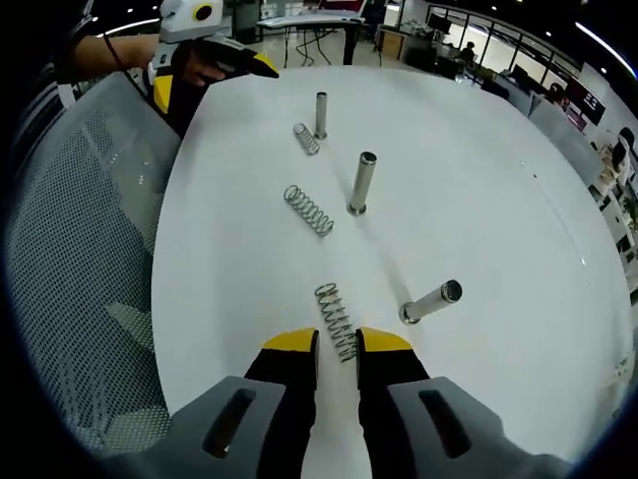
Prompt: Check which of the spot at pixel 227,160 and the spot at pixel 357,220 is farther from the camera. Answer in JSON.
Response: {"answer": "spot at pixel 227,160"}

Prompt: Work out how far the spot at pixel 330,337 is from the camera's viewpoint. In centimeters, please. Round it. Answer in JSON.
Response: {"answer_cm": 13}

Prompt: Say the depth of the spot at pixel 300,236. In centimeters, please. Round it. Answer in JSON.
Response: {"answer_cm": 17}

Prompt: Does the spot at pixel 464,157 appear closer to the camera than the spot at pixel 273,106 in this picture? Answer in JSON.
Response: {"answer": true}

Prompt: How far off is the spot at pixel 441,124 from whoever took this picture in centimeters? Round it. Answer in JSON.
Response: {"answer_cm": 29}

